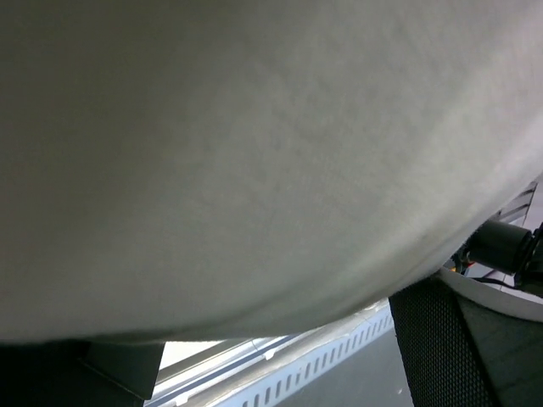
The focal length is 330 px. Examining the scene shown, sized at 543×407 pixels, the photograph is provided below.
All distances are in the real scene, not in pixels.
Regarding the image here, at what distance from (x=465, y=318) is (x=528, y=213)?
750mm

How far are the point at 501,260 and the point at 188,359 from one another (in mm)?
390

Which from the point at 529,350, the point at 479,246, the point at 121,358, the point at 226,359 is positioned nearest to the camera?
the point at 529,350

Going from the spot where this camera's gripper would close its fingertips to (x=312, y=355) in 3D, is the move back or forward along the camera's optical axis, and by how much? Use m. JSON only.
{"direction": "forward", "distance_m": 0.139}

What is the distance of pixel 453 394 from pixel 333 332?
22.5cm

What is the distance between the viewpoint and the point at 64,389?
0.074 metres

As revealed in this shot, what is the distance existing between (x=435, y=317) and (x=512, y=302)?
0.069 ft

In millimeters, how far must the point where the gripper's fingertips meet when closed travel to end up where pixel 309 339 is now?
163

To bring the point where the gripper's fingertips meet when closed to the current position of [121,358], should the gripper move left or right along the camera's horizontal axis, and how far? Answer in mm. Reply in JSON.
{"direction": "left", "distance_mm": 43}

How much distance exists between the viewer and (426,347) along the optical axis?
3.93 inches

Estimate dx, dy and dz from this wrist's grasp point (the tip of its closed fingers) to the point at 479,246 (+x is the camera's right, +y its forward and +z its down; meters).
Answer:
(0.273, 0.274, 0.036)

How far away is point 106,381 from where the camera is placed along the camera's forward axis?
87mm

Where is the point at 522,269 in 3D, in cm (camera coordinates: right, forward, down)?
(29.3, 37.6, 7.5)

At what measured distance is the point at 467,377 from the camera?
7.7 cm

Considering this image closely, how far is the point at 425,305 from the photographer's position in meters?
0.100

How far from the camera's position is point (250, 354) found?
236 millimetres

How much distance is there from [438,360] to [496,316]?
0.107 feet

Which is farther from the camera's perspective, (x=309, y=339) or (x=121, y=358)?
(x=309, y=339)

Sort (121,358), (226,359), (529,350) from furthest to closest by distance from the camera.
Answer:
(226,359), (121,358), (529,350)

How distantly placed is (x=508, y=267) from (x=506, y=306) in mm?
401

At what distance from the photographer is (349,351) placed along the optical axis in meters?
0.330

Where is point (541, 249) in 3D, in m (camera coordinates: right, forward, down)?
(0.307, 0.367, 0.051)

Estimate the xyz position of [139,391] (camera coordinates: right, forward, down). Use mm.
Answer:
(-41, 107, 60)

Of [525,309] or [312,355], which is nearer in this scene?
[525,309]

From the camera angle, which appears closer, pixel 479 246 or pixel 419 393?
pixel 419 393

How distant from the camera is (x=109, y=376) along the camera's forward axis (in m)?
0.088

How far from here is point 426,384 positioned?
0.100 m
